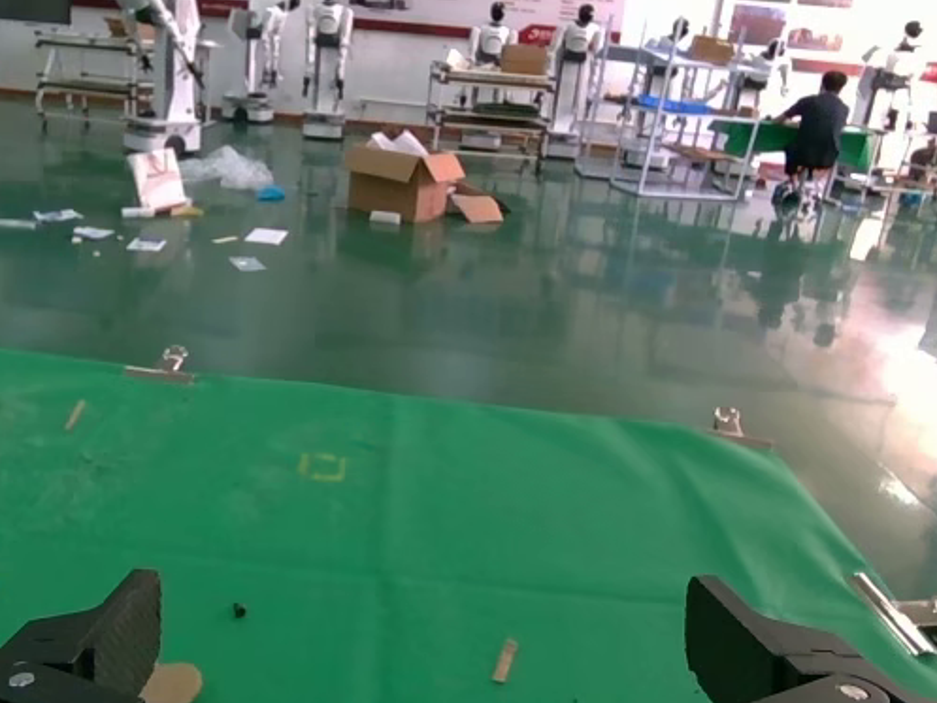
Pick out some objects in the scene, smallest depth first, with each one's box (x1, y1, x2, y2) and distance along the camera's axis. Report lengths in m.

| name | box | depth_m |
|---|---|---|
| brown cardboard piece | [345, 145, 464, 222] | 4.144 |
| clear plastic bag | [181, 145, 273, 190] | 4.903 |
| white humanoid robot | [854, 21, 926, 130] | 5.562 |
| brown cardboard piece | [500, 43, 549, 75] | 6.326 |
| white humanoid robot | [551, 4, 603, 134] | 6.381 |
| white humanoid robot | [458, 0, 518, 151] | 6.448 |

